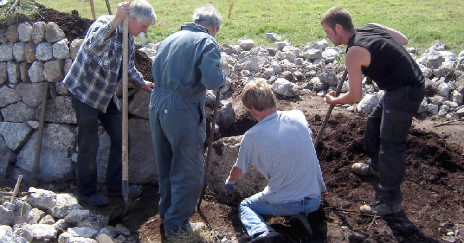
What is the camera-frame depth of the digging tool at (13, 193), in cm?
342.4
